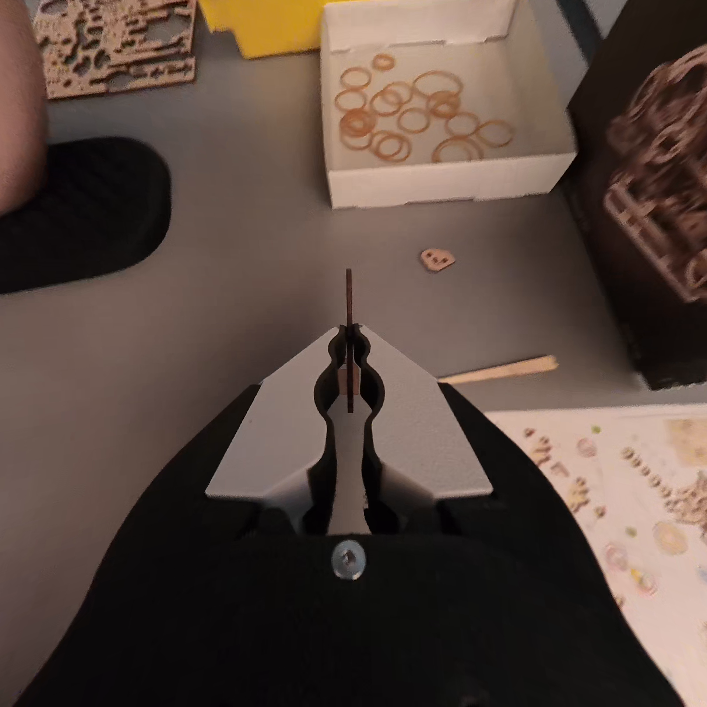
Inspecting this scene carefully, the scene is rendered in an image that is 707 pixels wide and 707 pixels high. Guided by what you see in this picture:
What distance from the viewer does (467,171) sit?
0.672ft

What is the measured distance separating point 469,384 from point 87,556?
0.252 metres

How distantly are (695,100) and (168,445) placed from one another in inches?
12.98

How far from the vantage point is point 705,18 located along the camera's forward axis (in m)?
0.128

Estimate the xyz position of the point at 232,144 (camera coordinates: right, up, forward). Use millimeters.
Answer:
(-106, 184, 261)

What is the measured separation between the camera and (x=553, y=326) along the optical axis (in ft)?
0.655

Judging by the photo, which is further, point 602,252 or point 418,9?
point 418,9

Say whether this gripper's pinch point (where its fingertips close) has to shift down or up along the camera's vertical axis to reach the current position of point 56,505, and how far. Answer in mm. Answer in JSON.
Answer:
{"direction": "down", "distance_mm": 107}

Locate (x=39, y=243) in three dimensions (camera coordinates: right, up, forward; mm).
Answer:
(-231, 81, 219)

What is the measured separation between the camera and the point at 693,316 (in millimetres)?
150

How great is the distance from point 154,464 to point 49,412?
0.283 ft

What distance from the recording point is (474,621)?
43 millimetres

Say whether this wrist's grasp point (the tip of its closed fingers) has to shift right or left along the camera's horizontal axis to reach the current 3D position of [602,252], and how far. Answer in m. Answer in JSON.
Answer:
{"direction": "right", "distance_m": 0.168}

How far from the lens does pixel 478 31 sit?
273 millimetres

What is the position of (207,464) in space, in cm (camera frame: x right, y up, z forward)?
(-3.5, -2.6, 7.0)

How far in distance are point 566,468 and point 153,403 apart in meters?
0.261

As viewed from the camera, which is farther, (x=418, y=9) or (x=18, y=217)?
(x=418, y=9)

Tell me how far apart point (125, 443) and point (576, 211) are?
35.1 cm

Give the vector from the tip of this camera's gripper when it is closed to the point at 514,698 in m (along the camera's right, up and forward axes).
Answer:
(0.022, -0.056, -0.116)

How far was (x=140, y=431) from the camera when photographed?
194 mm

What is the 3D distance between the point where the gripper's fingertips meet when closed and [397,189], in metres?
0.131

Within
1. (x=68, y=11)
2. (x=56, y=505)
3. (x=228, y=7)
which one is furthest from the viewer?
(x=68, y=11)

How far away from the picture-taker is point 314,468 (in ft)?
0.229

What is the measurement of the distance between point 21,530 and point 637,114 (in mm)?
429

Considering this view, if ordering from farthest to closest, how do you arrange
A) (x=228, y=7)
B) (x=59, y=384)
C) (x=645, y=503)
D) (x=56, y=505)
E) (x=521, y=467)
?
(x=228, y=7) → (x=59, y=384) → (x=56, y=505) → (x=645, y=503) → (x=521, y=467)

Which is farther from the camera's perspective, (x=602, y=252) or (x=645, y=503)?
(x=602, y=252)

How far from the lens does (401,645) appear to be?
0.041m
